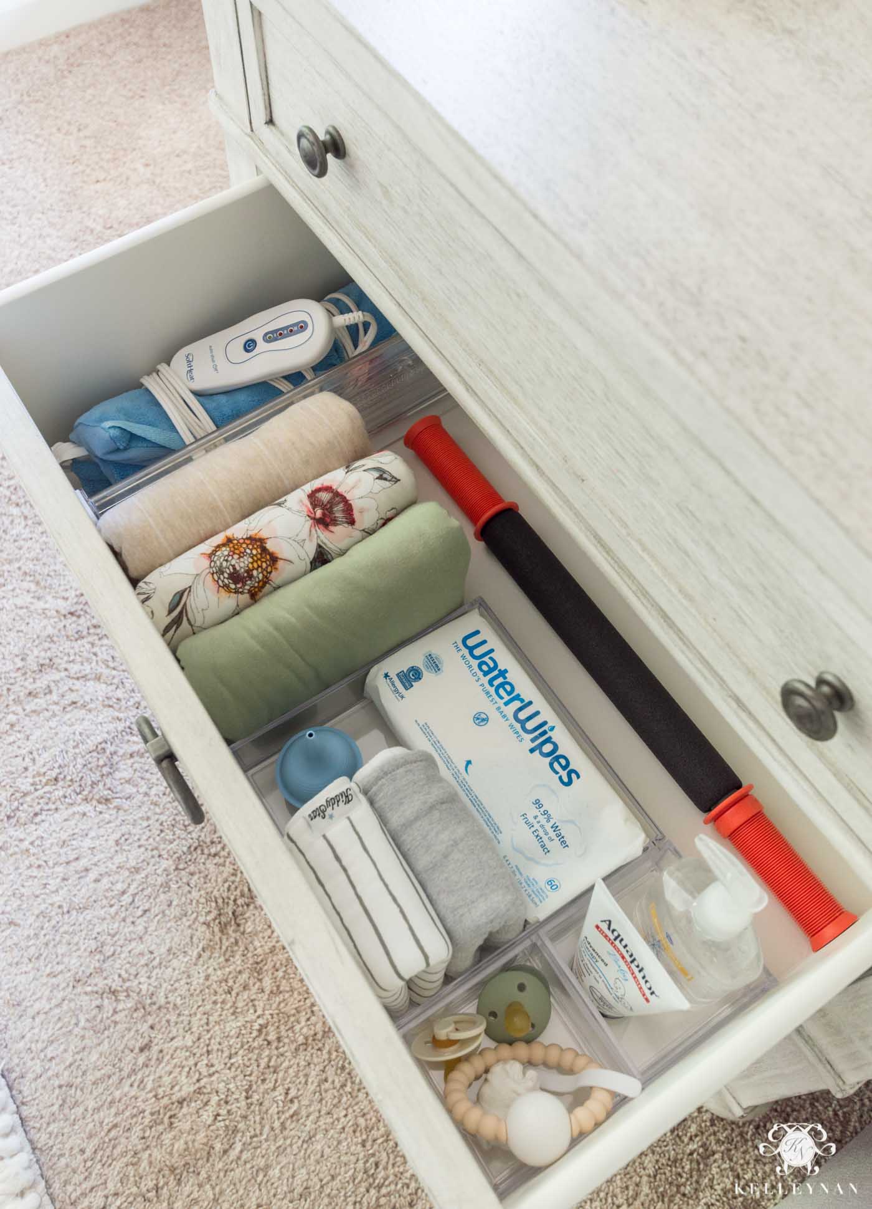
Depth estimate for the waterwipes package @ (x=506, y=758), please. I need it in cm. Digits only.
93.9
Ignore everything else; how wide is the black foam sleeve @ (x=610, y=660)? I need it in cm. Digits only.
3.1
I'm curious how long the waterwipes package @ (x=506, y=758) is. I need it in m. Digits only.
0.192
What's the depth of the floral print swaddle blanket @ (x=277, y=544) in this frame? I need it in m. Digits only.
0.928
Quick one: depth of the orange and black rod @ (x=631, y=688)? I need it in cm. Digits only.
95.6
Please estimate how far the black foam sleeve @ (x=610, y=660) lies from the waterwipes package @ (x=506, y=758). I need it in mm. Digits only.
96
